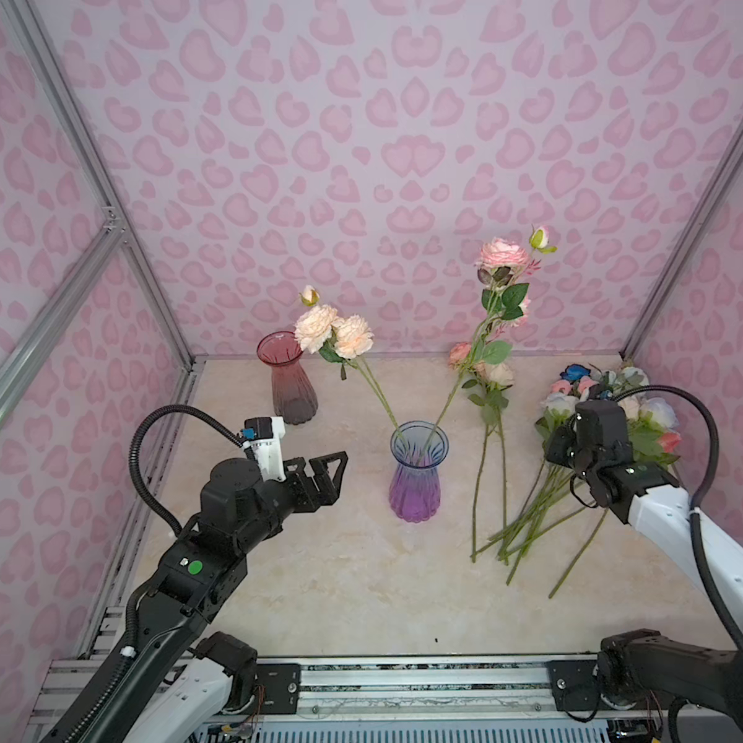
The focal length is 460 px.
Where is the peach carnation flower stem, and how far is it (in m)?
(342, 340), 0.708 m
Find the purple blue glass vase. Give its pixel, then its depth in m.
(421, 447), 0.827 m
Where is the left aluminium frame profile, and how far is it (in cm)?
(117, 236), 90.7 cm
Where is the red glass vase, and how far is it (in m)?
(294, 396), 1.035 m
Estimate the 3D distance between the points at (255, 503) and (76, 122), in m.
0.75
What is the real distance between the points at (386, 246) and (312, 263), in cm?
17.3
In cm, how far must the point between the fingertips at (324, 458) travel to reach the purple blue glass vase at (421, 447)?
18.8
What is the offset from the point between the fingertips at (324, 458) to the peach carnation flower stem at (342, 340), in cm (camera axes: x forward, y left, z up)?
-2.1, -3.0, 18.3
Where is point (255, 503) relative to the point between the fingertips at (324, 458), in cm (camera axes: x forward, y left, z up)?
-18.1, 5.8, -2.9
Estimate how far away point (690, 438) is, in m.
1.03
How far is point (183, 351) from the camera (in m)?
1.23
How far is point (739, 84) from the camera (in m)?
0.79
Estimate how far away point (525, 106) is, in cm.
82.9
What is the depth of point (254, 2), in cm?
72.3
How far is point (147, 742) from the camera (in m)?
0.52
